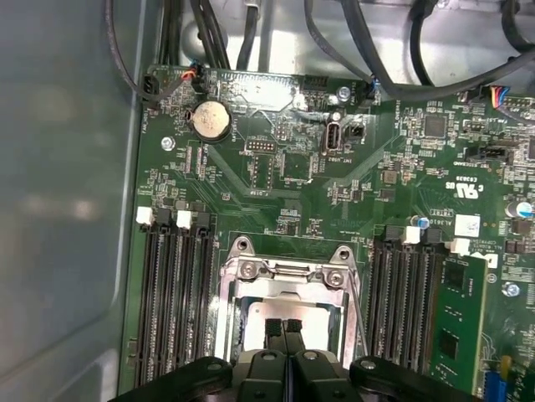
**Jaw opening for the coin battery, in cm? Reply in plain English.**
About 2.1 cm across.

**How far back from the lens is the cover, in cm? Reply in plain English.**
Its depth is about 17.6 cm.

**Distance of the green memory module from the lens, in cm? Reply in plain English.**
The green memory module sits about 15.9 cm away.

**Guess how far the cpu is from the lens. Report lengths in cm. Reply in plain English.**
That's 17.4 cm.

